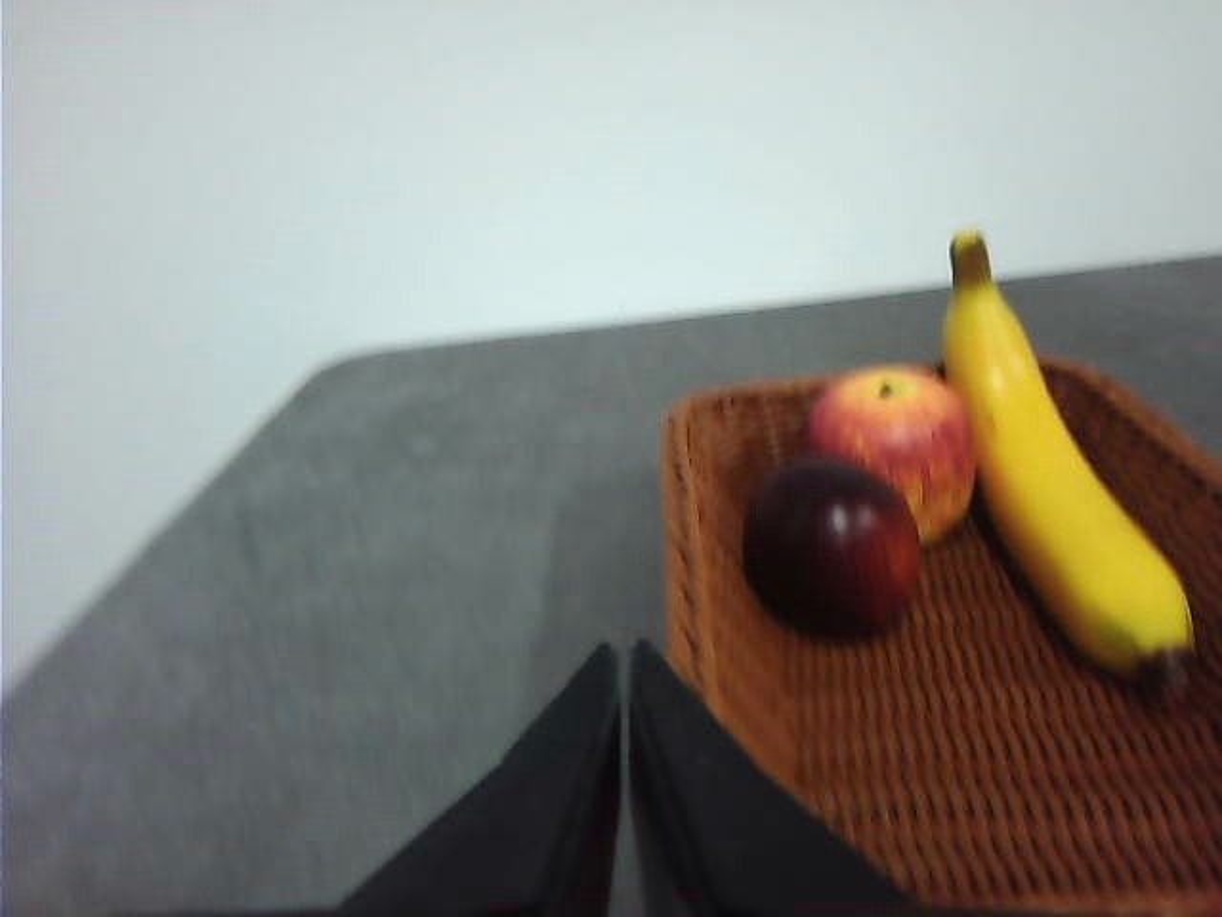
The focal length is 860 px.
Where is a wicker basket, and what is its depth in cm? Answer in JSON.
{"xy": [990, 768], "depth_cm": 26.5}
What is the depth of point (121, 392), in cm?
73.4
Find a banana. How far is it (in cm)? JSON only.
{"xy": [1114, 593], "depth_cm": 27.8}
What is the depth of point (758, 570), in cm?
32.2
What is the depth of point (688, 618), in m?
0.266
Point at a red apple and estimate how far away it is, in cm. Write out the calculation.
Pixel: (898, 421)
Opposite edges: (836, 378), (969, 493)
Span in the image = √((969 - 836)² + (493 - 378)²) = 176 px
Real span ≈ 7.2 cm
Distance from the camera = focal length × real span / span in the image = 860 × 7.2 / 176 = 35.2 cm
